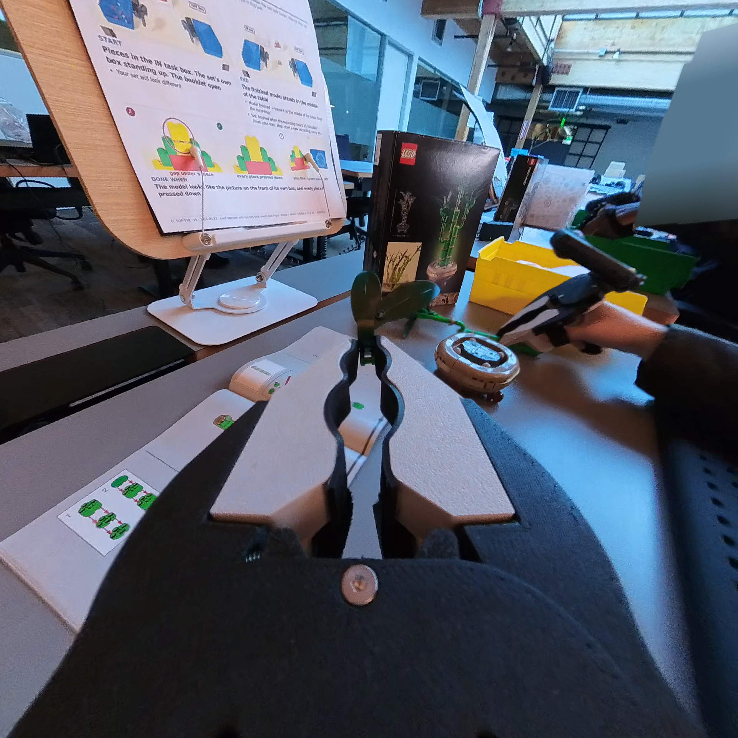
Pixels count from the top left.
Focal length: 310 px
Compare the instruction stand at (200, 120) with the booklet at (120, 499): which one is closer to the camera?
the booklet
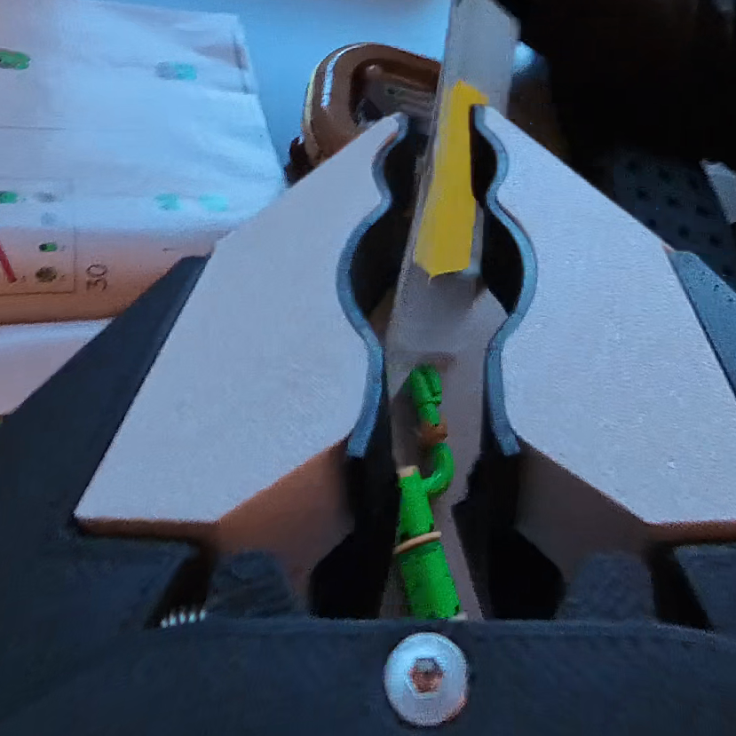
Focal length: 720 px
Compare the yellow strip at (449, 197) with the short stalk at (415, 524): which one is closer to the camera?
the yellow strip
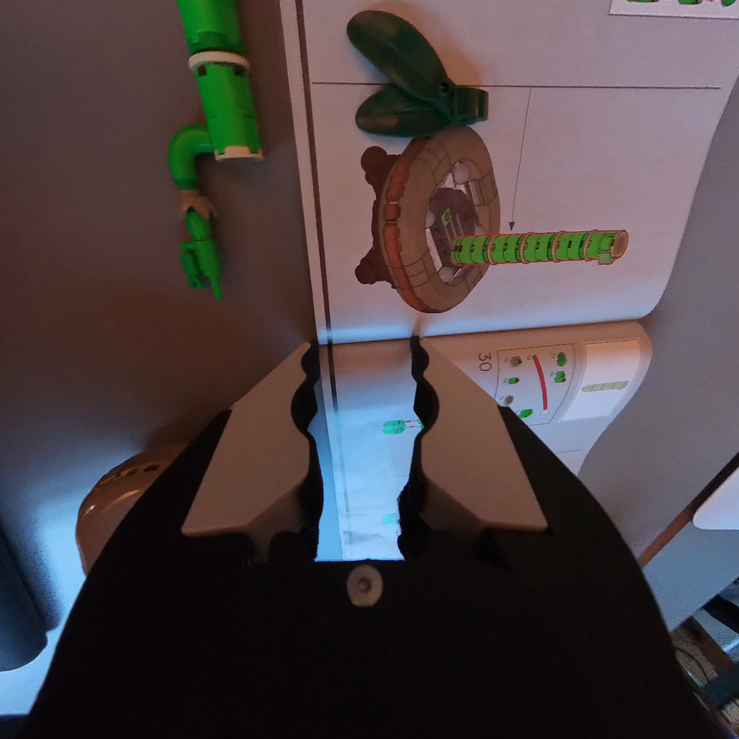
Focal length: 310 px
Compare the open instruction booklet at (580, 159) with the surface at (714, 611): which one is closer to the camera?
the open instruction booklet at (580, 159)
